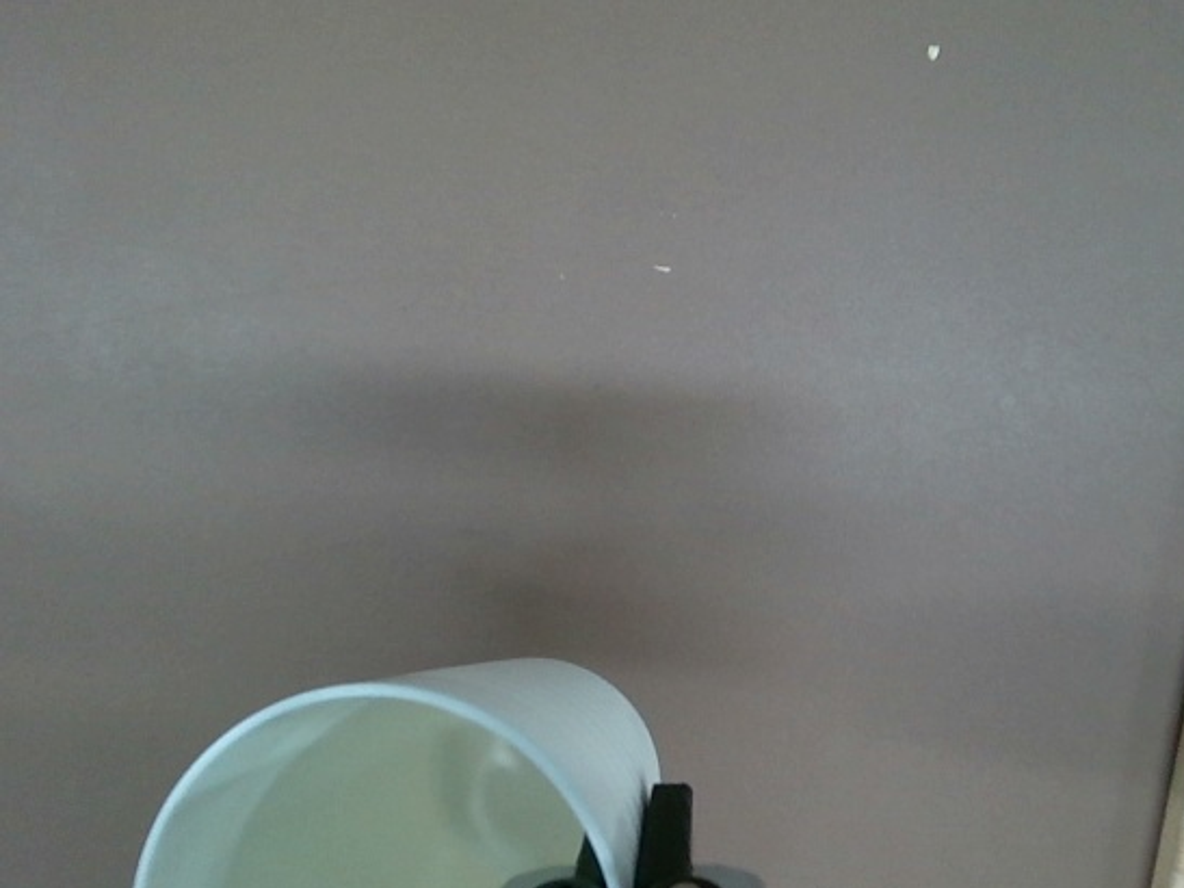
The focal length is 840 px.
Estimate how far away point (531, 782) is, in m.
0.214
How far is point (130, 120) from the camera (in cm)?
32.7
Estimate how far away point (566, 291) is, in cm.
32.7
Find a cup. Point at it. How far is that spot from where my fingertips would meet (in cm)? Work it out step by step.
Where the fingertips would meet: pixel (642, 828), depth ≈ 16.4 cm
Cup: pixel (358, 800), depth ≈ 18.0 cm
Forward = object depth - fingertip depth = 18.0 - 16.4 = 1.6 cm
Right of the fingertips ≈ -6.2 cm
Down from the fingertips ≈ 0.0 cm
Distance = sqrt(forward^2 + right^2 + down^2) = sqrt(1.6^2 + (-6.2)^2 + 0.0^2) = 6.4 cm
